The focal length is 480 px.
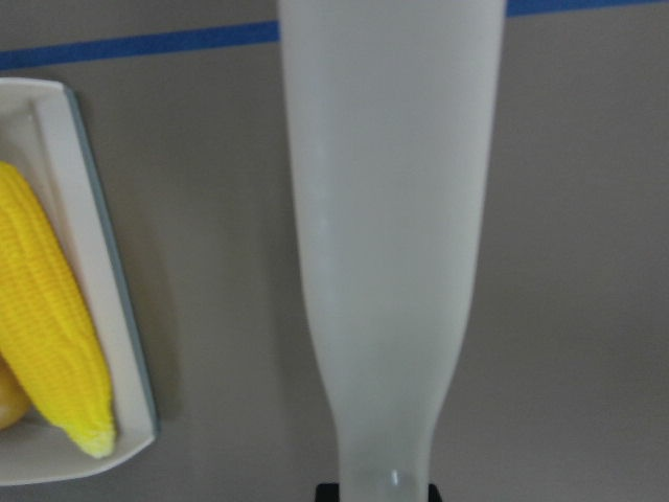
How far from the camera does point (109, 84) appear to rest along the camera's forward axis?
0.267 meters

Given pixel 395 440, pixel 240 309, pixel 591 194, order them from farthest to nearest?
1. pixel 240 309
2. pixel 591 194
3. pixel 395 440

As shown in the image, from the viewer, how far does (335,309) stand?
0.170m

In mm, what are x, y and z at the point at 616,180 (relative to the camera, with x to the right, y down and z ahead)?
(137, -34, 236)

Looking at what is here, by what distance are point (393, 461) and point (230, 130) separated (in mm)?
185

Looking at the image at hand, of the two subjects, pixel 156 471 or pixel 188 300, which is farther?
pixel 156 471

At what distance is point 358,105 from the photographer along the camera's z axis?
149 mm

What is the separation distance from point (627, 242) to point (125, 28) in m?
0.283

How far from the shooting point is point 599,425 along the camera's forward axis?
26.6cm

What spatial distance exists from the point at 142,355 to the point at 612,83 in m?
0.300

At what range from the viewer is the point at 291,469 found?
12.06 inches

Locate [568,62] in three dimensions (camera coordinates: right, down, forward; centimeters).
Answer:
(10.9, -8.8, 22.7)

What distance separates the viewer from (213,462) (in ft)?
1.033

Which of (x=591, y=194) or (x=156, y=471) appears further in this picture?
(x=156, y=471)

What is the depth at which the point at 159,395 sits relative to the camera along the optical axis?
31.0cm

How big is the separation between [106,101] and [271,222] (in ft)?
0.376

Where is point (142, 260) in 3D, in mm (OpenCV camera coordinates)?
(-115, 7, 289)

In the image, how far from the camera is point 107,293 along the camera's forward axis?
0.293 meters

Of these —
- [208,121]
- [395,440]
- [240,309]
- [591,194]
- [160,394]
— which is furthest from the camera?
[160,394]

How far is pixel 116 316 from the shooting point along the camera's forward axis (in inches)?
11.65

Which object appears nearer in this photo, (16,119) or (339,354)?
(339,354)

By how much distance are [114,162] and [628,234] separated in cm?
27.9

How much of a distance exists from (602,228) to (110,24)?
0.915 feet
